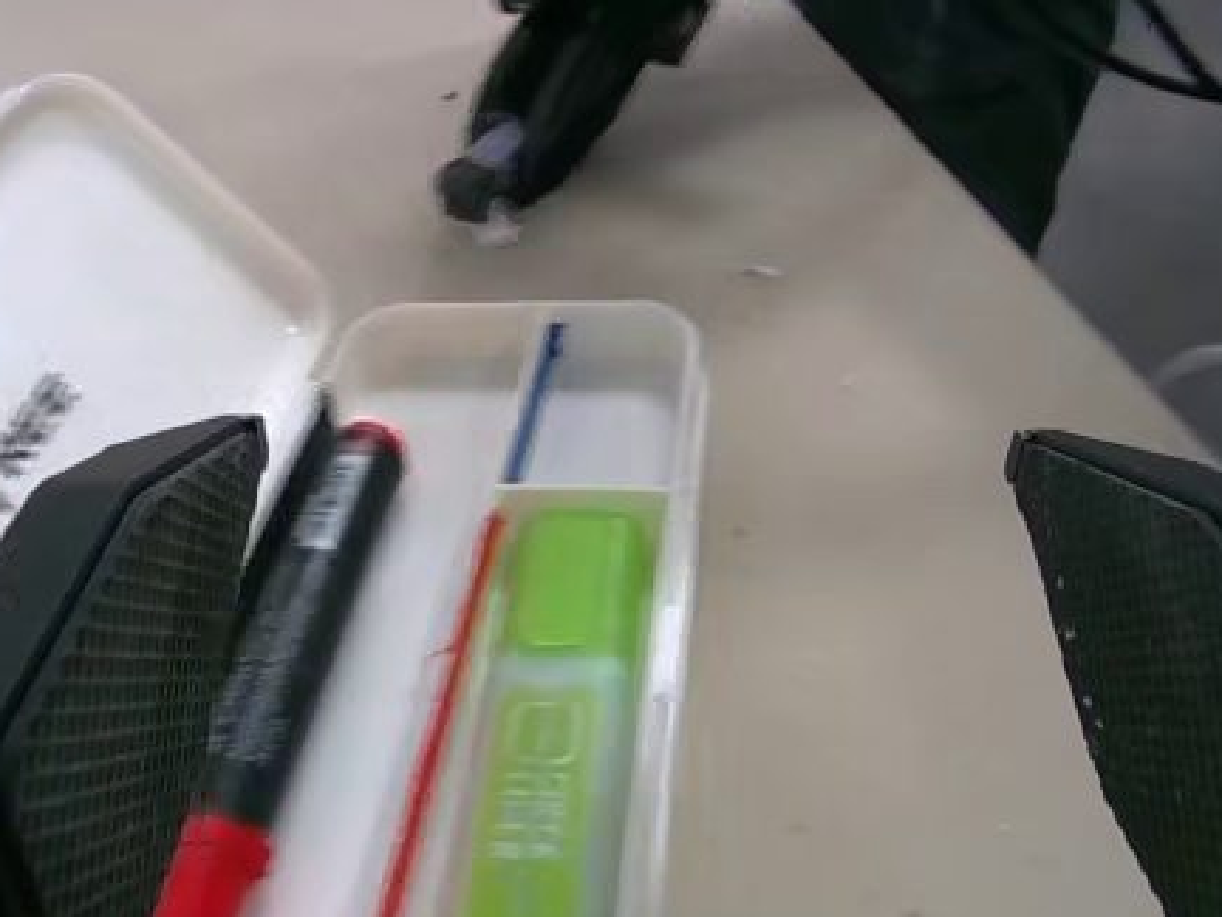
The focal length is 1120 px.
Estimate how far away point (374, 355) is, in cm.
27.7
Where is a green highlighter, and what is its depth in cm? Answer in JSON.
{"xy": [536, 909], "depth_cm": 16.7}
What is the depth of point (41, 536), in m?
0.072
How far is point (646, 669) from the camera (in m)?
0.199
